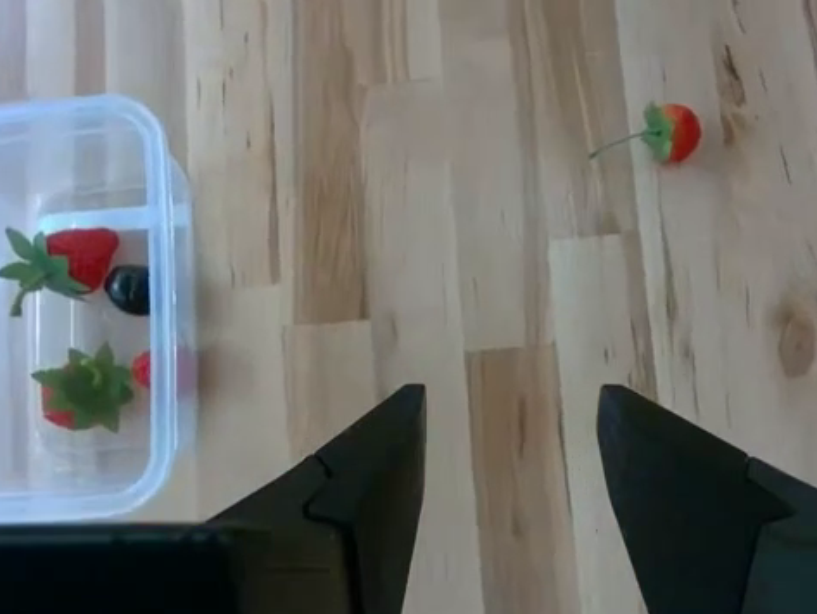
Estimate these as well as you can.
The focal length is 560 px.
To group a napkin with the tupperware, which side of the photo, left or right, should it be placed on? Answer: left
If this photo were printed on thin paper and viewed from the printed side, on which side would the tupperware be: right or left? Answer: left
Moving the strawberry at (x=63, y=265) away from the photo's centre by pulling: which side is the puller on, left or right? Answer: left
